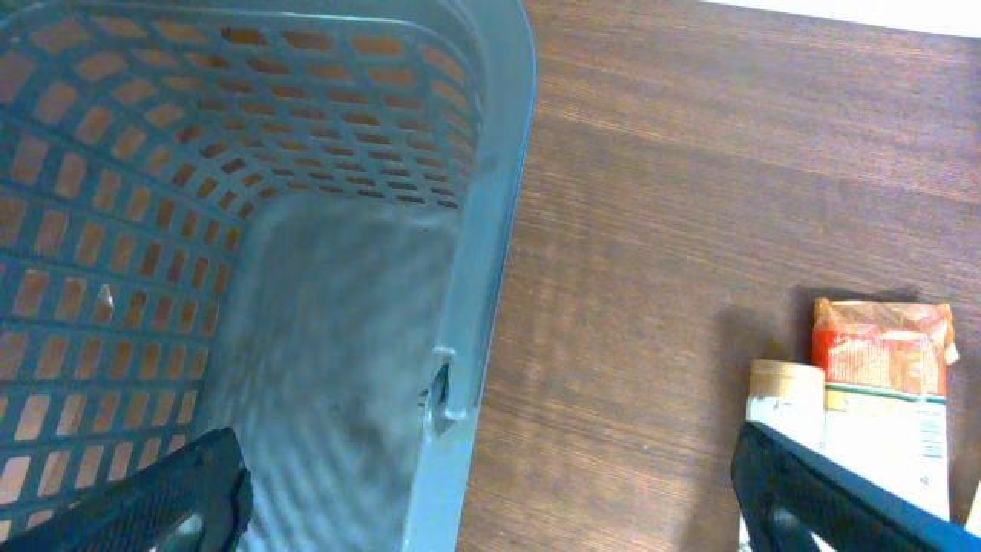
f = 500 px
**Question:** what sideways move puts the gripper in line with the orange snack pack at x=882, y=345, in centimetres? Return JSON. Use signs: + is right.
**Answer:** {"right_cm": 28.5}

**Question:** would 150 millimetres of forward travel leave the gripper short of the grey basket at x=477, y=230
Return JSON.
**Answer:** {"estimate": false}

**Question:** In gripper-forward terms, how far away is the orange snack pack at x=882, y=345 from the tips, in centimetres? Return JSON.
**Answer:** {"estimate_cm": 23.2}

